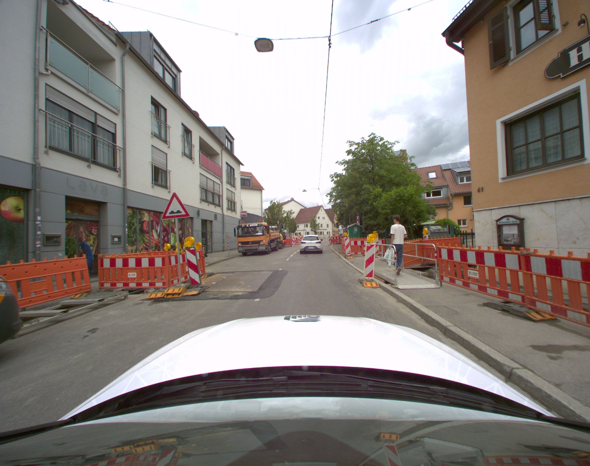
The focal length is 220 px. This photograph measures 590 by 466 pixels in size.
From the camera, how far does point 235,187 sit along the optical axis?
25.4 m

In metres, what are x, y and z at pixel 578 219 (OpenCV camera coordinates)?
(5.59, -0.24, 4.42)

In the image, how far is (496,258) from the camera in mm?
4143

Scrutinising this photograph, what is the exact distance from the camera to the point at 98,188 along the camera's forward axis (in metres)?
9.07

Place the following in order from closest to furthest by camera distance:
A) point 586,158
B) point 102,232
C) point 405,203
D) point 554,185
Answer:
point 586,158
point 554,185
point 102,232
point 405,203

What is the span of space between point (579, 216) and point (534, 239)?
864mm

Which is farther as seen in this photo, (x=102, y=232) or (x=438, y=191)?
(x=438, y=191)

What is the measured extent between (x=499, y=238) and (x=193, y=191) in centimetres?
1720

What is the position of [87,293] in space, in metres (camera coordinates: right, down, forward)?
(-5.80, 1.67, 6.06)

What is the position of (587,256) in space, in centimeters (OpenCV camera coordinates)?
(566, 48, 433)

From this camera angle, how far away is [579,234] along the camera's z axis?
14.5ft

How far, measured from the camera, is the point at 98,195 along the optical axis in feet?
29.5

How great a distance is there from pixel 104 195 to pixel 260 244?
9643 millimetres

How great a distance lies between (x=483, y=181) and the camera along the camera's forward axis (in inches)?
239

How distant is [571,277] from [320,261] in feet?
31.1

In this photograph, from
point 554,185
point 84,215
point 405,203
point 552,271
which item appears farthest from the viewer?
point 405,203

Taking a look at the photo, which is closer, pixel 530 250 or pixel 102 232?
pixel 530 250

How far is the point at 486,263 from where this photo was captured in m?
4.34

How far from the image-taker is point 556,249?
4748 mm

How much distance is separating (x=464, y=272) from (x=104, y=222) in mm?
13832

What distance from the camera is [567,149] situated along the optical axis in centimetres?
478

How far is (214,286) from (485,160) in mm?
8359

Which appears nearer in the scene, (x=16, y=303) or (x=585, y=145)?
(x=16, y=303)
